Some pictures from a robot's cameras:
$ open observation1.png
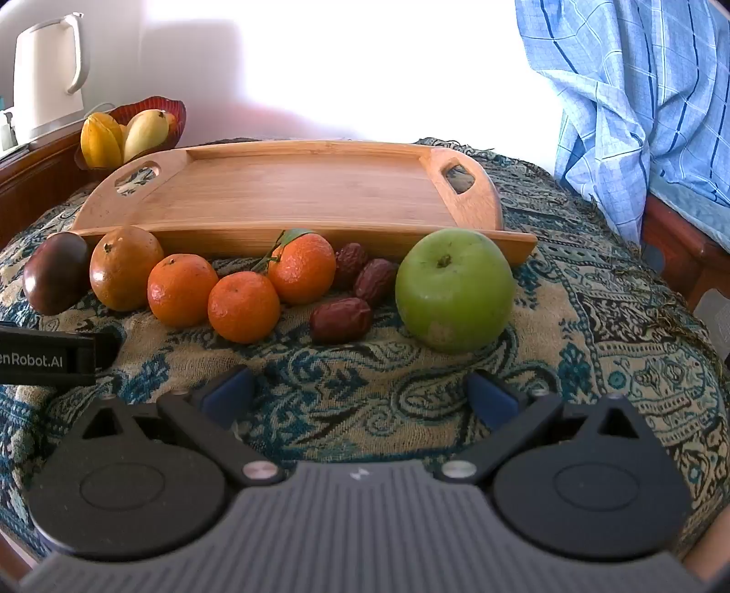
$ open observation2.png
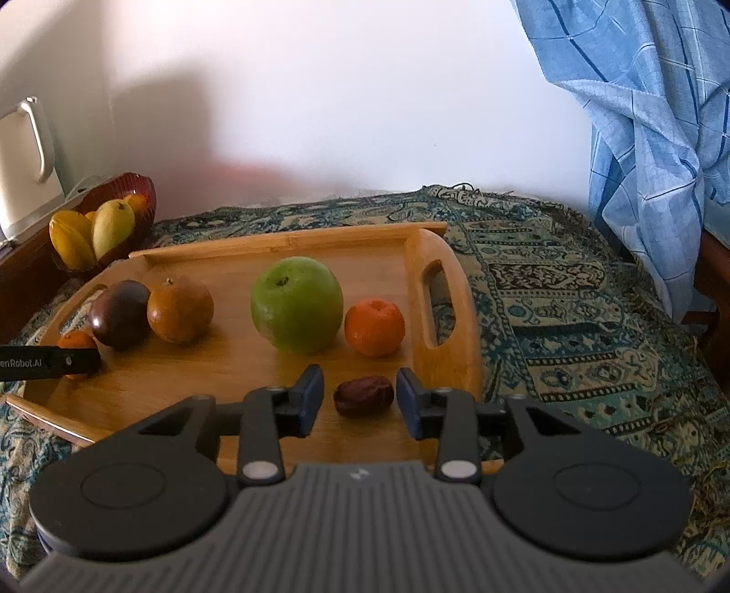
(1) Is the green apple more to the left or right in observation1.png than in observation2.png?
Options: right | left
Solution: right
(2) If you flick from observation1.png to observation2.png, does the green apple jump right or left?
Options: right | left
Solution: left
